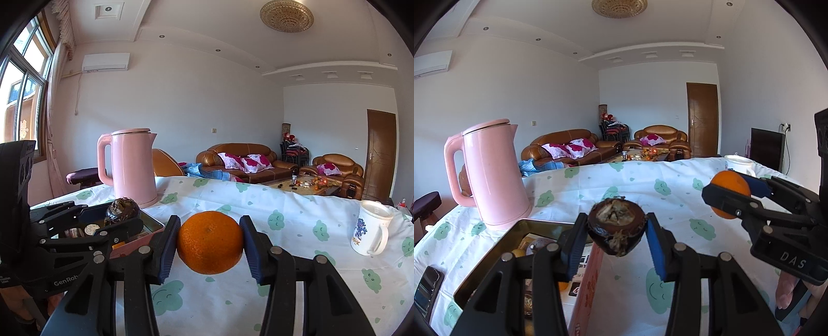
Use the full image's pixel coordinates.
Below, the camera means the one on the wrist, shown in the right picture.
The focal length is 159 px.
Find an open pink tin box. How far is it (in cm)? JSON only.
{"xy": [584, 289], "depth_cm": 12.7}
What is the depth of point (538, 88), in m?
2.483
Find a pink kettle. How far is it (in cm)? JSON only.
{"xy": [492, 175], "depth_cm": 24.8}
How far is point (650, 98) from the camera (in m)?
3.965
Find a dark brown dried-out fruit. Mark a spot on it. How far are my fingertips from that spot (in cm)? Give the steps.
Where the fingertips would meet: at (616, 218), depth ≈ 13.1 cm
Dark brown dried-out fruit: at (616, 227), depth ≈ 9.8 cm
Ahead = object depth − fingertip depth = 9.8 − 13.1 = -3.3 cm
Right of the fingertips ≈ 0.0 cm
Down from the fingertips ≈ -0.2 cm
Total distance = √(ahead² + right² + down²) = √((-3.3)² + 0.0² + (-0.2)²) = 3.3 cm
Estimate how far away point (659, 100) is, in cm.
388.7
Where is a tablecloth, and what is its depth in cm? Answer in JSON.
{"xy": [673, 197], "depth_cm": 38.0}
